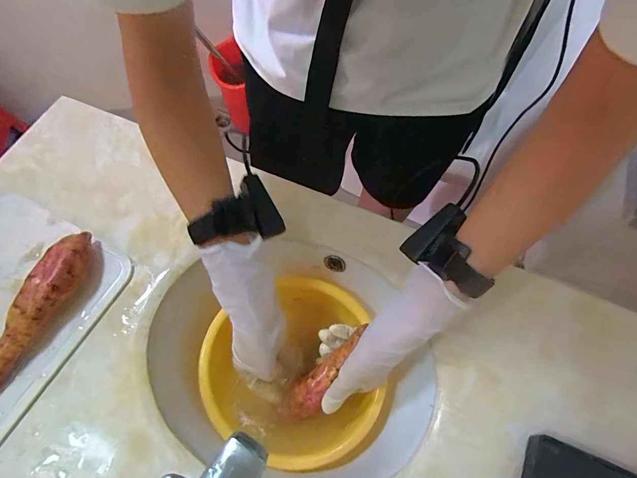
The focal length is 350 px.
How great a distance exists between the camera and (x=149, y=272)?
404 millimetres

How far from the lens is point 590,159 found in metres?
0.28

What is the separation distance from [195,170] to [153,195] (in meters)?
0.15

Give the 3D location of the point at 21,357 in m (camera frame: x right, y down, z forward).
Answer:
(-0.309, 0.123, 0.334)

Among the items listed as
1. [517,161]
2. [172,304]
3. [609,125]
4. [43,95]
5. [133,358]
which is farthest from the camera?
[43,95]

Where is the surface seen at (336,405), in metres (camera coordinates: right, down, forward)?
(0.019, 0.193, 0.392)

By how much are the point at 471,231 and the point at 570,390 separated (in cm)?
21.4

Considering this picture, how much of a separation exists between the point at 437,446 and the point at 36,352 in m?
0.43

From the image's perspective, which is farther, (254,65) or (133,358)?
(254,65)

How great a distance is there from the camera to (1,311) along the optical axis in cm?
36.8

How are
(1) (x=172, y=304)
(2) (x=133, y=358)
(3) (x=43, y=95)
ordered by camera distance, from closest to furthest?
(2) (x=133, y=358)
(1) (x=172, y=304)
(3) (x=43, y=95)

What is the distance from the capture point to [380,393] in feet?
1.40

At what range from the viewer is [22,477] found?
11.84 inches

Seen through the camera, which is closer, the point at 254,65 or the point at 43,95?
the point at 254,65

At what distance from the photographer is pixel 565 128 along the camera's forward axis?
0.28 meters

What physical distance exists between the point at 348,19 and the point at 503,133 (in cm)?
42.8

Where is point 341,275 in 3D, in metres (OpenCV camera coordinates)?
(0.029, 0.051, 0.471)

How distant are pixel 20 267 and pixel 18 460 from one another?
0.688 feet

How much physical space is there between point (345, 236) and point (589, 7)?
0.42 m

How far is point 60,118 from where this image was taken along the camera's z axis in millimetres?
505

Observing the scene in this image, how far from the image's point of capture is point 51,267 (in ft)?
1.16

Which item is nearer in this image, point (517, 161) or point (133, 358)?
point (517, 161)

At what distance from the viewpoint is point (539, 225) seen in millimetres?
296
